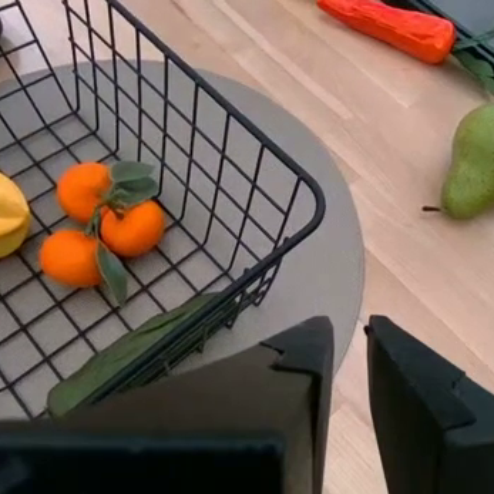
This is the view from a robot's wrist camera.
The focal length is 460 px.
<question>If this photo were rotated 180 degrees, would the orange seen at (130, 227) end up left of centre?</question>
<answer>no</answer>
<question>With the camera held level facing north, which way from centre lies the orange seen at (130, 227), west or east?</question>
<answer>west</answer>
